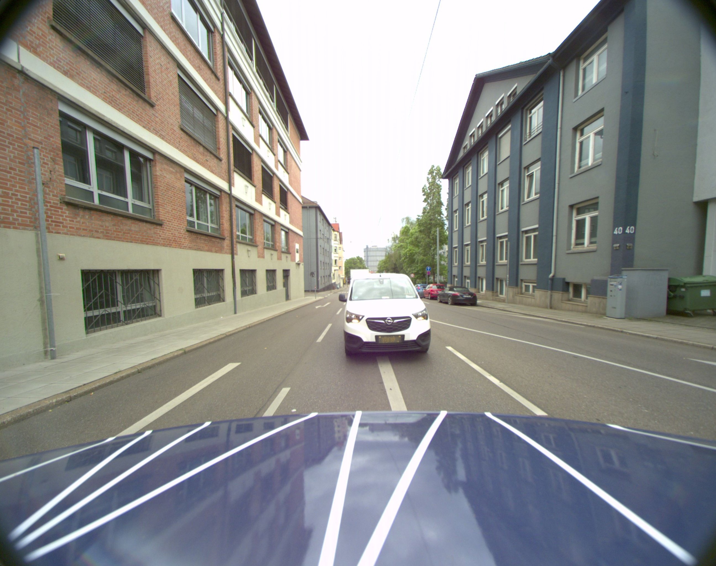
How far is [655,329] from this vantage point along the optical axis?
8293 mm

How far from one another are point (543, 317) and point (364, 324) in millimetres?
10887

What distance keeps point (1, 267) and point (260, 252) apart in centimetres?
1213

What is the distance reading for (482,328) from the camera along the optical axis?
29.4ft

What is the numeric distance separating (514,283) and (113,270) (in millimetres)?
19643

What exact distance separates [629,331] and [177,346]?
13839 millimetres

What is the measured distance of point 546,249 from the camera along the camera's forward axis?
45.7 ft

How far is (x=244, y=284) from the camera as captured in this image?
14.3m

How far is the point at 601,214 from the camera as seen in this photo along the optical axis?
35.6ft

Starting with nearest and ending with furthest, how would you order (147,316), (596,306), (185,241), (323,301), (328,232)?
(147,316) → (185,241) → (596,306) → (323,301) → (328,232)

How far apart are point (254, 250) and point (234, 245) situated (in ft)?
8.22

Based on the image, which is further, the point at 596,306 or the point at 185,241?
the point at 596,306

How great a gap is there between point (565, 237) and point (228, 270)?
673 inches

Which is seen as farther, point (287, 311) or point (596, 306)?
point (287, 311)

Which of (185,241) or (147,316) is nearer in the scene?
(147,316)

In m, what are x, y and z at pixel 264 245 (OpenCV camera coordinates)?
(-6.49, -2.75, 17.15)

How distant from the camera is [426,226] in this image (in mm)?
40559

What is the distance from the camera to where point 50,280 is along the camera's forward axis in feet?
17.3

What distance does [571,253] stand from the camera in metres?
12.5

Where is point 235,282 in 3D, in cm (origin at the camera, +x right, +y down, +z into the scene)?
(-639, -16, 1295)

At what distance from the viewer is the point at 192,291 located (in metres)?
9.69

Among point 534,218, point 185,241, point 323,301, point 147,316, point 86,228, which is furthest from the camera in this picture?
point 323,301

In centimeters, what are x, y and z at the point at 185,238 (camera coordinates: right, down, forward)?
(-652, -179, 943)
